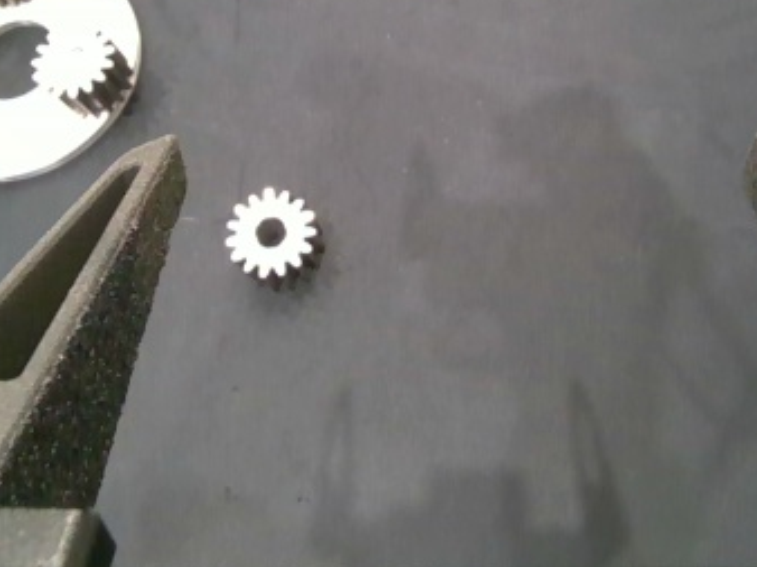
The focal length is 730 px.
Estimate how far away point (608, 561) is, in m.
0.30
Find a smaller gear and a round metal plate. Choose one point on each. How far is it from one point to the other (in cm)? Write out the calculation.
Smaller gear: pixel (276, 245), depth ≈ 35.0 cm
Round metal plate: pixel (32, 133), depth ≈ 37.9 cm
Offset across the image ≈ 14.4 cm
Depth offset = 37.9 - 35.0 = 2.9 cm
Distance = √(offset across the image² + depth offset²) = √(14.4² + 2.9²) = 14.7 cm
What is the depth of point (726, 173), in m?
0.35
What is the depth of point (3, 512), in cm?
6.2
